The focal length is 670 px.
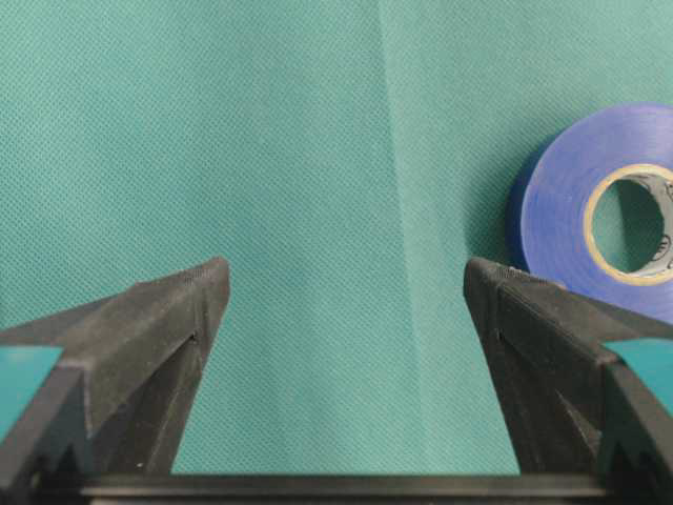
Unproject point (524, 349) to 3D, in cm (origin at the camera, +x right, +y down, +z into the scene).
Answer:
(3.4, 1.7, 11.3)

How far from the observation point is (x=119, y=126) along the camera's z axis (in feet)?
0.71

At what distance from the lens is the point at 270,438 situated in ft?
0.71

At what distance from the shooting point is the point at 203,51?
0.715 ft

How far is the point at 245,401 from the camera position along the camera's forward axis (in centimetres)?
21.7

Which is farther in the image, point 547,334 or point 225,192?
point 225,192

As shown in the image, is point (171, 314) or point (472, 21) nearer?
point (171, 314)

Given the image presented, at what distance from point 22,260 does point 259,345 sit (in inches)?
3.20

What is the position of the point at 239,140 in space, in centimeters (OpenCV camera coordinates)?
(-2.8, -3.5, 21.8)

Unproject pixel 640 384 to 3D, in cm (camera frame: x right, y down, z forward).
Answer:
(3.8, 1.6, 8.0)

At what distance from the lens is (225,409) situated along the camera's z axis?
0.22 meters

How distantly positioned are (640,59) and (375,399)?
143mm

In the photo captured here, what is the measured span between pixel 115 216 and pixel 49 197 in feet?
0.07

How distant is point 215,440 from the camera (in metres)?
0.22

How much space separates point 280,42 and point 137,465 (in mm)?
151

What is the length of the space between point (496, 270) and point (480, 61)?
10.2 cm

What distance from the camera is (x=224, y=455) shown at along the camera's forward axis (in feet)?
0.71

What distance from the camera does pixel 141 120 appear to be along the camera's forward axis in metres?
0.22

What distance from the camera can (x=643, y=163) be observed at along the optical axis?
20.3cm

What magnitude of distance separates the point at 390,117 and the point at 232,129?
5.2 centimetres

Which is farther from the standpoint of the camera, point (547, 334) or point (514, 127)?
point (514, 127)
